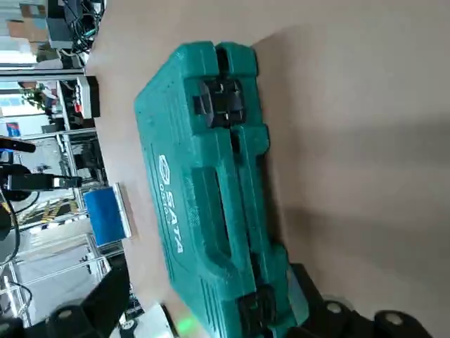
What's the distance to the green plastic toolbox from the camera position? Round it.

Roughly 26 cm

